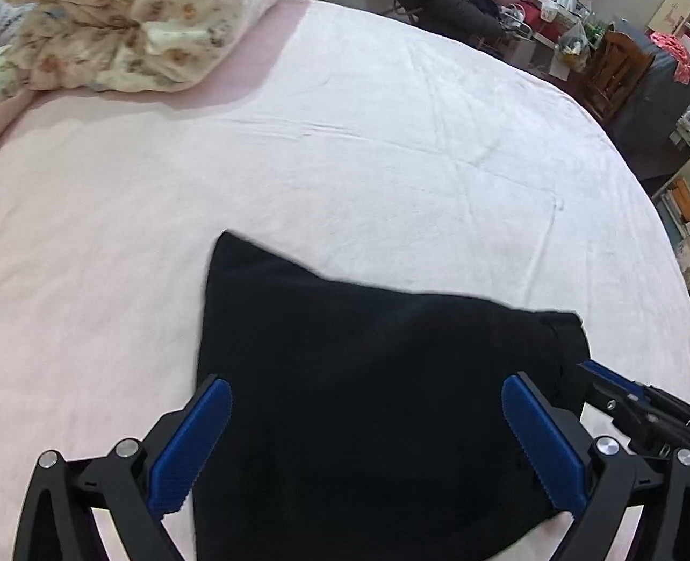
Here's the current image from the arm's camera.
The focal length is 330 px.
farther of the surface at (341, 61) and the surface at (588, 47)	the surface at (588, 47)
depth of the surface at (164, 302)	0.24 m
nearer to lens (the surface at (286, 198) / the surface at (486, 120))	the surface at (286, 198)
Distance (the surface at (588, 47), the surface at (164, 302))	2.18 m
